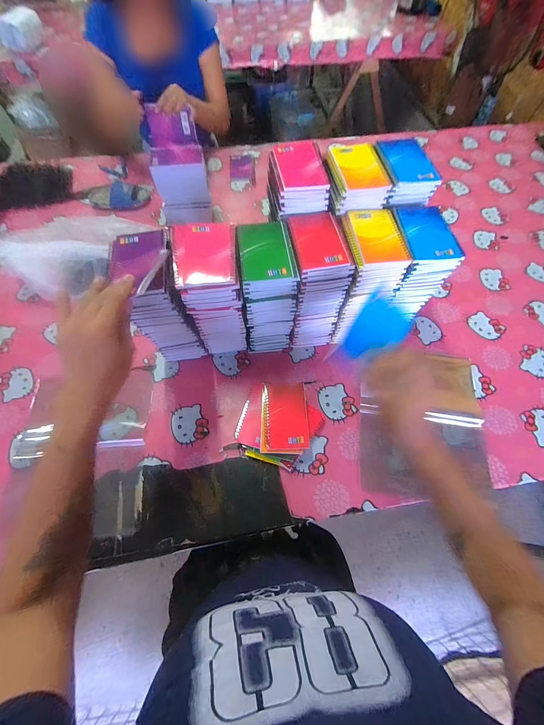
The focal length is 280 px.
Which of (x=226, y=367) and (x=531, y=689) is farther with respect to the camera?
(x=226, y=367)

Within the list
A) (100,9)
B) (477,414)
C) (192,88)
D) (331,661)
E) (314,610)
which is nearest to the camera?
(331,661)

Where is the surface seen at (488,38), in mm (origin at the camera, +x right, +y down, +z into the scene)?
(1052, -1573, 1356)

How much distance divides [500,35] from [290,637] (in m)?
2.334

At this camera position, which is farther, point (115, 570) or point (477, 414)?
point (115, 570)

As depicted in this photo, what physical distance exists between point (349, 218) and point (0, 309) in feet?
2.919

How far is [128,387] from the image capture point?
0.621 meters

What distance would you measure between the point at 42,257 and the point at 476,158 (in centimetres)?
139.3

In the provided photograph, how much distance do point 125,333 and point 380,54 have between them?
2.335 metres

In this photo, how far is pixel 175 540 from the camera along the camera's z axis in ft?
1.642

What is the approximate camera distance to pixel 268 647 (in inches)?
8.48

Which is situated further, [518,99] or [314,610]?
[518,99]

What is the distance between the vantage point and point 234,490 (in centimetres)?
53.8

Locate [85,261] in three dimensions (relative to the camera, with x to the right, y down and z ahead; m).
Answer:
(-0.460, -0.248, 0.689)

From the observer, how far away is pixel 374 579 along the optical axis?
1239 millimetres

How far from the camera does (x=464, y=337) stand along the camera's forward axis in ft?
2.243

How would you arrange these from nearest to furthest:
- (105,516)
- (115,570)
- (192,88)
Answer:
(105,516) → (192,88) → (115,570)

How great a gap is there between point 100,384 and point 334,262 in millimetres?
379

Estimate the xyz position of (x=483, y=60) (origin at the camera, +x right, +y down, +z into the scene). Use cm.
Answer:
(105.9, -151.9, 140.2)

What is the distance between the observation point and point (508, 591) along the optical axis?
31.6 cm

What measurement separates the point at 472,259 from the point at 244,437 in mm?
806

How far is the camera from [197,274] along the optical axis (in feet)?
1.426

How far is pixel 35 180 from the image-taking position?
90.0cm
